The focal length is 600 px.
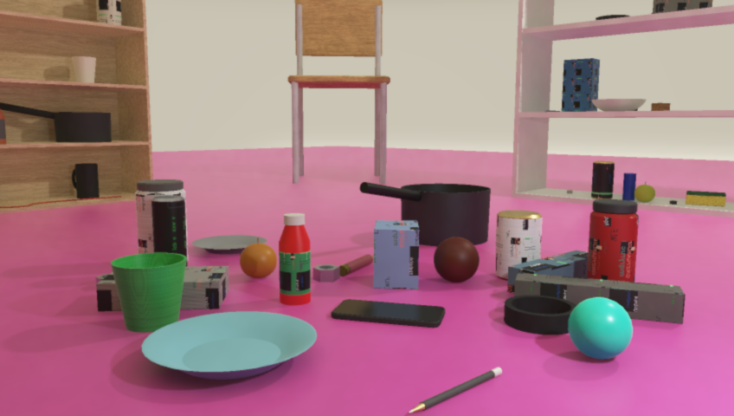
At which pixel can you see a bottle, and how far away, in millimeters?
(294, 262), 848 millimeters

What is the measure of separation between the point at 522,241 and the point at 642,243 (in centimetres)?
48.6

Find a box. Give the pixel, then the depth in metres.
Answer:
(623, 293), 0.802 metres

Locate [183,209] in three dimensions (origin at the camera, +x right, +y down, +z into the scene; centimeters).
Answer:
(-30.5, 0.2, 100.4)

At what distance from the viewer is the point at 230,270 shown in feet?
3.469

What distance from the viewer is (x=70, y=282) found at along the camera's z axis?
0.978 meters

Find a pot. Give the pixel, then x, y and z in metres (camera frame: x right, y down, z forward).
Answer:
(441,210), at (0.157, 0.005, 1.263)

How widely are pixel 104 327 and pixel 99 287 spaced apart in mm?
79

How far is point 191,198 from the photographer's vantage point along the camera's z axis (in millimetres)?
2091

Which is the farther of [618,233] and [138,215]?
[138,215]

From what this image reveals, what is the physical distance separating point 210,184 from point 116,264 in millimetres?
1855

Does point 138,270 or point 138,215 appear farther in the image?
point 138,215

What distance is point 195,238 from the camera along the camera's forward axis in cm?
135.1

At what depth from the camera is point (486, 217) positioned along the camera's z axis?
1315 millimetres

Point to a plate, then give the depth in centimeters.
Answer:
[227, 243], 127.3 centimeters

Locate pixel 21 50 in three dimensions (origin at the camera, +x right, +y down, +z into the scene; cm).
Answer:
(-109.0, -49.5, 190.1)

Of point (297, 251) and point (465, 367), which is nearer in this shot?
point (465, 367)

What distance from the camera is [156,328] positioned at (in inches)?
29.34

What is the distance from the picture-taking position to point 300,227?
0.854 metres

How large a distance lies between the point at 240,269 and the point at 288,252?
25.5 cm

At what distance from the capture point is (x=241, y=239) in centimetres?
128.7
